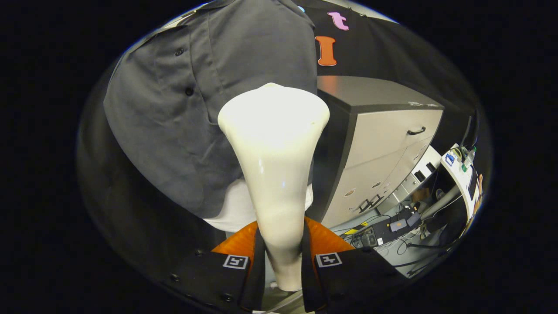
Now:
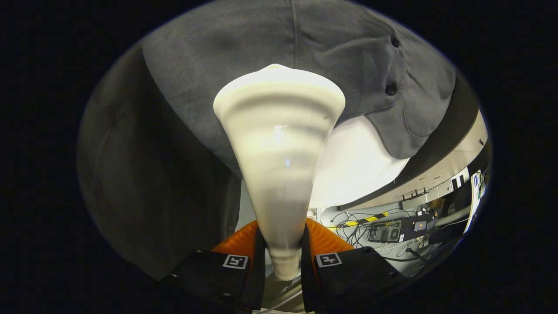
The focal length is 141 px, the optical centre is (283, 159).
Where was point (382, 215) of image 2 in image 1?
[362, 226]
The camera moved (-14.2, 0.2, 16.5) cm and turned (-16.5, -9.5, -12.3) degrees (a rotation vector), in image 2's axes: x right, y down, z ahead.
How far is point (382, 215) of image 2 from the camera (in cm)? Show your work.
In image 1: (362, 226)
Lens distortion: too large to triangulate
Estimated depth ≈ 95.4 cm
